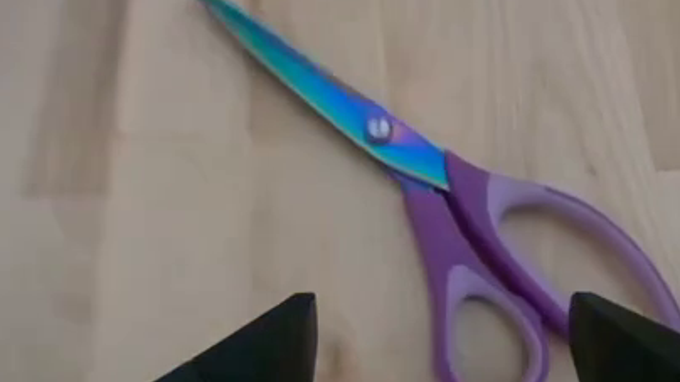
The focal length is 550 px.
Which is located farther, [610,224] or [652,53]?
[652,53]

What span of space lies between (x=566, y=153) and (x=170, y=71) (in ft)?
0.464

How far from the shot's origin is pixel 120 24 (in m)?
0.208

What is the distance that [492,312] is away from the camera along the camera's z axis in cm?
16.5

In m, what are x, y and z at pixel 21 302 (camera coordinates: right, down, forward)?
(-0.095, 0.034, 0.171)

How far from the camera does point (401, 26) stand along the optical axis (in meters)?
0.206

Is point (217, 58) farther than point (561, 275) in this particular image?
Yes

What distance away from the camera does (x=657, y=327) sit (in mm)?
82

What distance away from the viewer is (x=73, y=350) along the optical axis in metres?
0.165

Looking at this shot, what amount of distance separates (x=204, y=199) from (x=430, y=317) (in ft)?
0.268

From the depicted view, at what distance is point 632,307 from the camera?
165 mm

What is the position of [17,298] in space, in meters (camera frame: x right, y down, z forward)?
(-0.097, 0.033, 0.171)

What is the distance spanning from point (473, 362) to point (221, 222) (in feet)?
0.297

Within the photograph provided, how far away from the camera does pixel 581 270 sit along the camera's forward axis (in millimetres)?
169

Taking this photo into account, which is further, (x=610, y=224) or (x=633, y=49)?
(x=633, y=49)

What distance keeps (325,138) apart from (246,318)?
0.065 m

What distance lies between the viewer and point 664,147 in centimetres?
18.5

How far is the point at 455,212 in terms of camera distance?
171 millimetres

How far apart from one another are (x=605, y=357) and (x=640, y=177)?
0.384ft

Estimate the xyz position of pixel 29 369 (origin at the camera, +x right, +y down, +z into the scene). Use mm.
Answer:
(-90, 52, 163)
